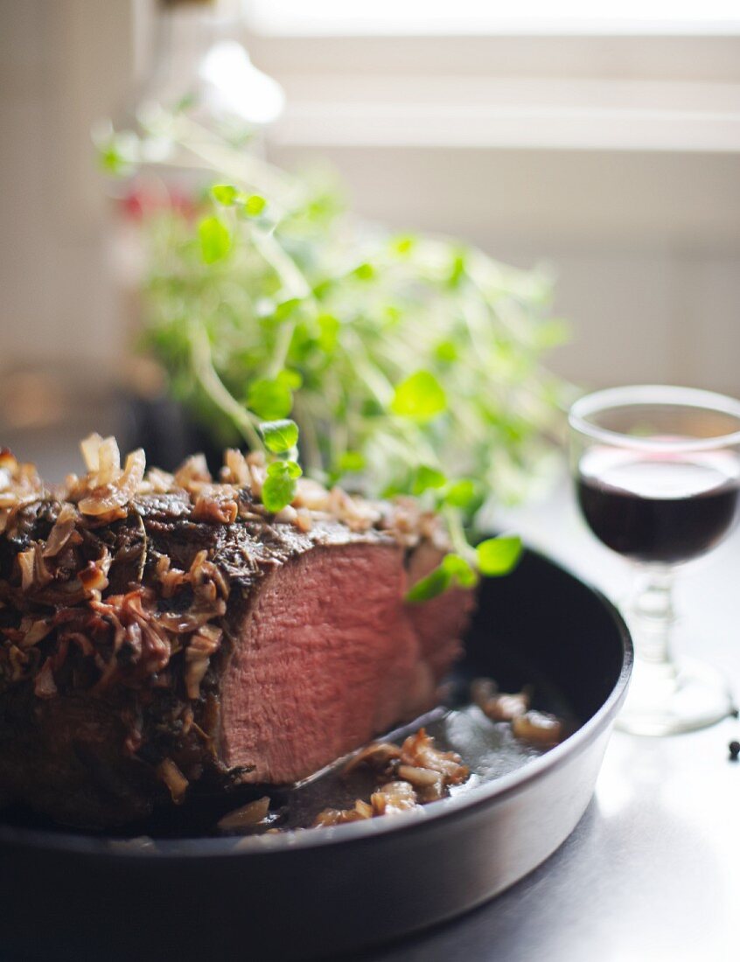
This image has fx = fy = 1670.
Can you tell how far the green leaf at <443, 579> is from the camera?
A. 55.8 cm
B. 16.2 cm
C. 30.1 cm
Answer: A. 55.8 cm
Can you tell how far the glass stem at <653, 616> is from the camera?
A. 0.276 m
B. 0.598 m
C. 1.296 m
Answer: B. 0.598 m
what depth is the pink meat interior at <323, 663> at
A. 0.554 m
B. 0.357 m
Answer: A. 0.554 m
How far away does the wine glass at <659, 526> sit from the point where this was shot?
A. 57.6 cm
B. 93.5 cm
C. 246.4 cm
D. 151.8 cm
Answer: A. 57.6 cm
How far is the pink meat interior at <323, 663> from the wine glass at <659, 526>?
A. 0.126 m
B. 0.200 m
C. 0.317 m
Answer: A. 0.126 m
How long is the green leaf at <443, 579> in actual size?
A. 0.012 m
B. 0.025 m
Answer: B. 0.025 m
